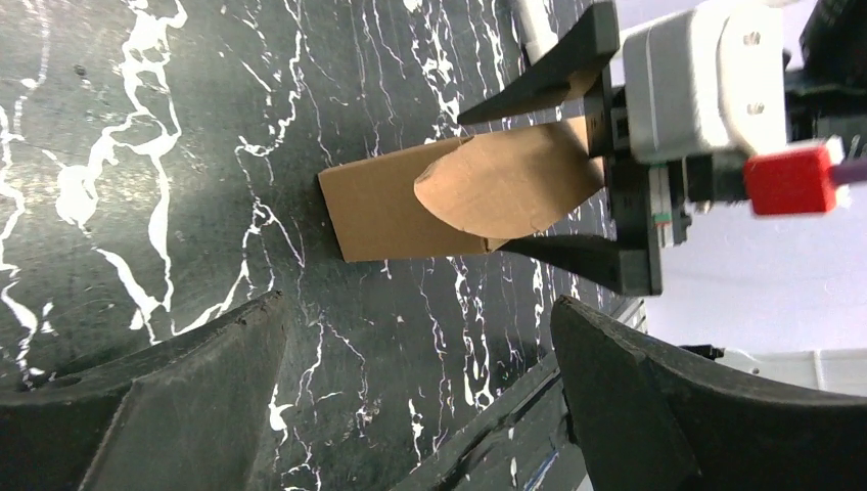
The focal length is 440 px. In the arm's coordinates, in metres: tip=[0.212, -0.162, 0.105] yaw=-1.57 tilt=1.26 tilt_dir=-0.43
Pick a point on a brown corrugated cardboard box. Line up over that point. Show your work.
Brown corrugated cardboard box: at (456, 194)
Where the gripper would land: (258, 307)
Error right in the picture ≈ 0.026 m
Error up in the picture ≈ 0.044 m
Picture right, in the arm's axes = (cos(yaw), sin(yaw)) = (cos(-1.57), sin(-1.57)) = (0.001, -1.000)
Picture up, in the arm's axes = (-sin(yaw), cos(yaw)) = (1.000, 0.001)
Move = error right × picture right + error up × picture up = 0.026 × (0.001, -1.000) + 0.044 × (1.000, 0.001) = (0.044, -0.026) m
New position = tip + move = (0.212, -0.162) + (0.044, -0.026) = (0.256, -0.188) m
Distance to move = √(0.044² + (-0.026)²) = 0.051 m
Lined up already (within 0.02 m)? 0.051 ≥ 0.02, so no
